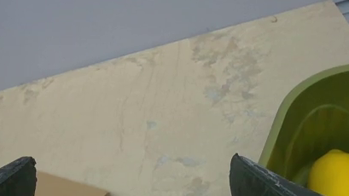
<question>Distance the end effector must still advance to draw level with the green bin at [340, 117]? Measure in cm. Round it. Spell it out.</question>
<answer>Thirteen centimetres.</answer>
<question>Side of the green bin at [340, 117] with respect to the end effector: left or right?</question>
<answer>Right.</answer>
